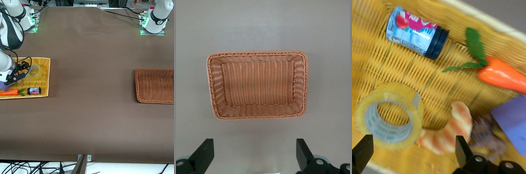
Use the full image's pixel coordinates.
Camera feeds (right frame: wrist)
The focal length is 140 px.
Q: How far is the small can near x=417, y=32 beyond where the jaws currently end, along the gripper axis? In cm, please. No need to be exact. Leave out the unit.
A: 4
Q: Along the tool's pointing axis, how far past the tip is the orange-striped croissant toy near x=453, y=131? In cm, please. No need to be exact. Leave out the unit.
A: 8
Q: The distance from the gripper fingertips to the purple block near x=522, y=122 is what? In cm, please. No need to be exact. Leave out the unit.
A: 15
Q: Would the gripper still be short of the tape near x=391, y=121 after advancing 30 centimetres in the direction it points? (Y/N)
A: N
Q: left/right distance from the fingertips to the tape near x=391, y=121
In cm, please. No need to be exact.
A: left: 6
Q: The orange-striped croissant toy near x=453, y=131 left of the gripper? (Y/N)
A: N
